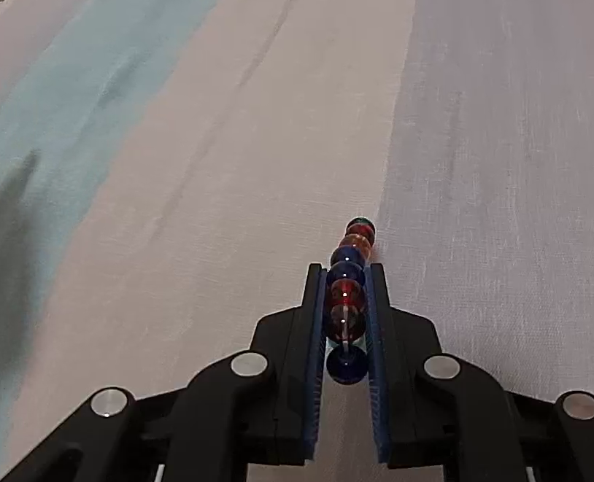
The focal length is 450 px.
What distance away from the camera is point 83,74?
28.7cm

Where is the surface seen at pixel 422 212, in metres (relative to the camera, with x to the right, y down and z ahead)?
(0.056, -0.012, 0.195)

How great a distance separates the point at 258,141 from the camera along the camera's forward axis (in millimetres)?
229

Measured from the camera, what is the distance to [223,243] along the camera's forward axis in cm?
20.5

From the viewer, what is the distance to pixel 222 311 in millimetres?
190

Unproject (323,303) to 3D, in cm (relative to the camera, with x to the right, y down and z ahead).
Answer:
(0.6, 1.5, 10.7)

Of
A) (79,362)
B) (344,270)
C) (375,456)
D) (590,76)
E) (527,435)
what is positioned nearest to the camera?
(527,435)

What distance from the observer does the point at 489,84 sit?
22.3 centimetres

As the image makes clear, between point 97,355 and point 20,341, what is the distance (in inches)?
2.05

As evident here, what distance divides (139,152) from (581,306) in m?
0.236

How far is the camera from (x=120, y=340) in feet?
0.625

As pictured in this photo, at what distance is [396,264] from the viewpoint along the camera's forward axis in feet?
0.611

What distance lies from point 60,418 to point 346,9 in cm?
29.6

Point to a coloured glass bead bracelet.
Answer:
(348, 278)

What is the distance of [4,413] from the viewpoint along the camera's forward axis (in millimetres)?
182

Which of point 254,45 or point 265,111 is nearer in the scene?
point 265,111

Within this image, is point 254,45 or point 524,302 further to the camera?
point 254,45

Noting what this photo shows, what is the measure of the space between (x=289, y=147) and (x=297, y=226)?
0.046 meters
